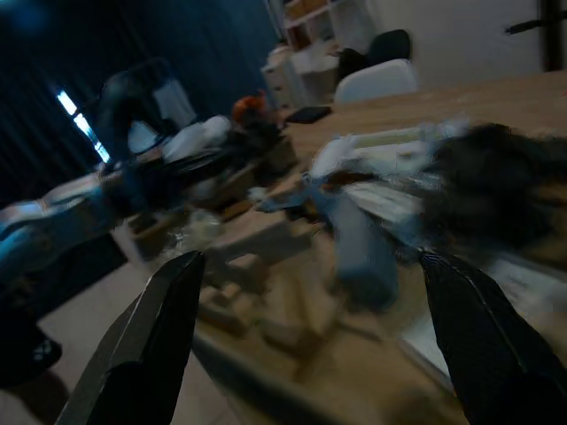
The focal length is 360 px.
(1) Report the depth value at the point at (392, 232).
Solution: 11.4 inches
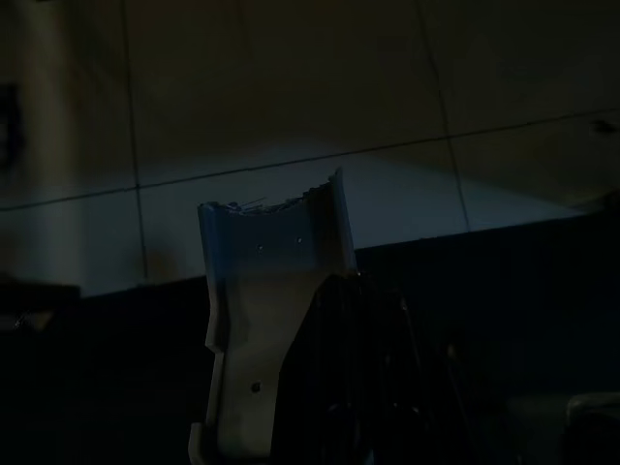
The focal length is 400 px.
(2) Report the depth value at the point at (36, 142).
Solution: 29.9 inches
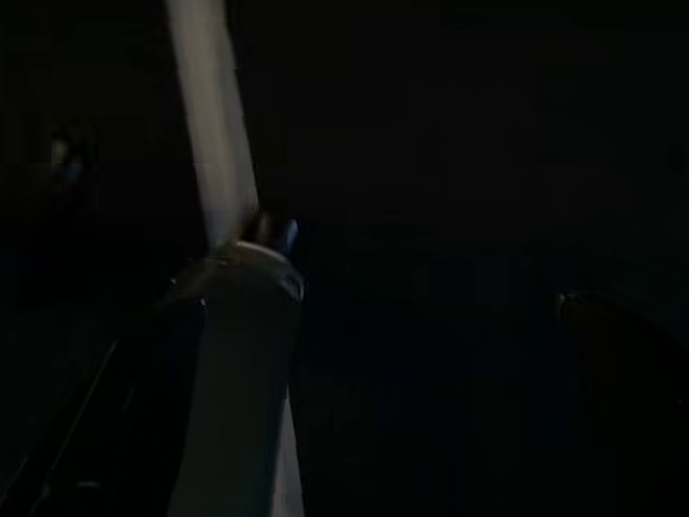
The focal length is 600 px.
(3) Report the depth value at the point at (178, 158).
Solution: 25.2 inches
